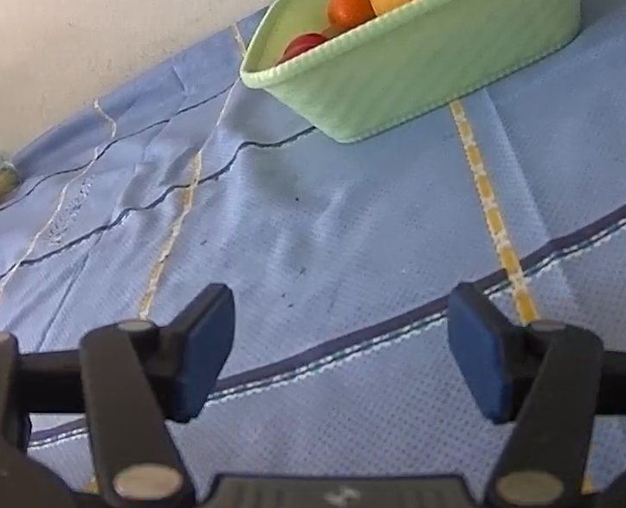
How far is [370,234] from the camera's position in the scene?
0.237 meters

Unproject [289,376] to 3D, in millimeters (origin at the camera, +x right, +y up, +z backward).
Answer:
(-8, -40, -208)

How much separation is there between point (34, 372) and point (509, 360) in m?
0.070

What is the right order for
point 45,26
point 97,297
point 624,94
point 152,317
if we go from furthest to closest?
point 45,26
point 97,297
point 152,317
point 624,94

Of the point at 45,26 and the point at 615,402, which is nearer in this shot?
the point at 615,402

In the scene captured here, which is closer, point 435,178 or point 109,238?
point 435,178

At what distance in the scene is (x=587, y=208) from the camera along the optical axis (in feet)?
0.610

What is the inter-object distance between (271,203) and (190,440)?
120 mm

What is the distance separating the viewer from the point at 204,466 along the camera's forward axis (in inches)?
7.70

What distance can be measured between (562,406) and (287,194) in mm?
224

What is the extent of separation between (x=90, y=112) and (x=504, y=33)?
45.8 centimetres

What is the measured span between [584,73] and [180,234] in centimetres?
20.5

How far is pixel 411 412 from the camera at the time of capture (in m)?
0.173

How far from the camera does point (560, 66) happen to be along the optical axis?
245 mm

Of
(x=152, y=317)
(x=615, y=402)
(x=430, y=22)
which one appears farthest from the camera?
(x=152, y=317)

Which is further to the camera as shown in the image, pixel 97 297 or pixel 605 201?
pixel 97 297

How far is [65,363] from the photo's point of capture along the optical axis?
0.091 meters

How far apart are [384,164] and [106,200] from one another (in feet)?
0.764

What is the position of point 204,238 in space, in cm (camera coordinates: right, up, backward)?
(-5.1, 0.7, -30.4)

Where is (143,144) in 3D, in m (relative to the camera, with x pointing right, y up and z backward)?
(-0.130, 0.082, -0.479)

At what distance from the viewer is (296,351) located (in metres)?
0.213

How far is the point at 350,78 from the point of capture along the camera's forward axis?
10.40 inches

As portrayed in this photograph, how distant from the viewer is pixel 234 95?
454 mm
